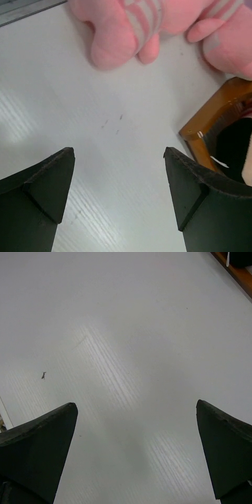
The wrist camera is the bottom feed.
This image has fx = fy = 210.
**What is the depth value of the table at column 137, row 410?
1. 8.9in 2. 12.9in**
2.

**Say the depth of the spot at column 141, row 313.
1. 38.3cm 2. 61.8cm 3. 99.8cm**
1.

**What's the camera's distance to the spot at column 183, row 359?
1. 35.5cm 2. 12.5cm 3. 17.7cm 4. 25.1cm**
1.

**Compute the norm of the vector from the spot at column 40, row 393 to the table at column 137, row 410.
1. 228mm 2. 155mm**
2.

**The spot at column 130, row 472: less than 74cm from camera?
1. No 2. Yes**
2.

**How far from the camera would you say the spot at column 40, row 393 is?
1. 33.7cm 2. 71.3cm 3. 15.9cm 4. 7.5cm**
1.

